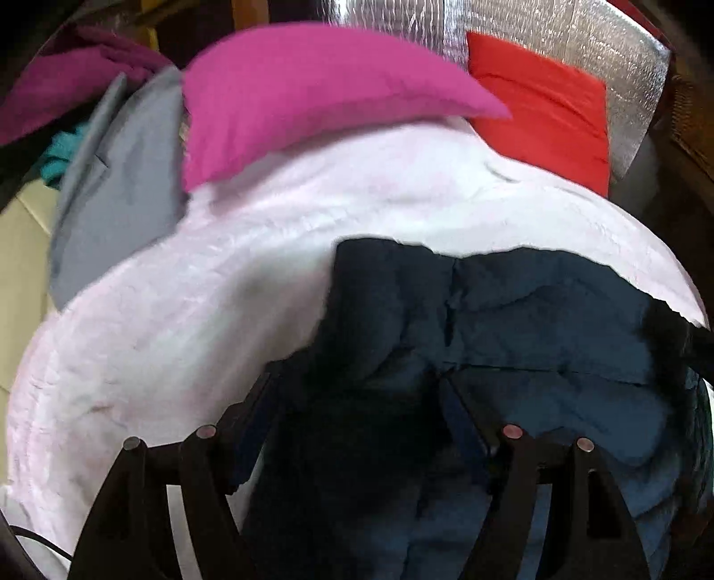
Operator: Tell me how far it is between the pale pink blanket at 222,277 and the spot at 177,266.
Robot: Approximately 2.9 inches
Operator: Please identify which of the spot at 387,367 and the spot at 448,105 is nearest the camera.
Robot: The spot at 387,367
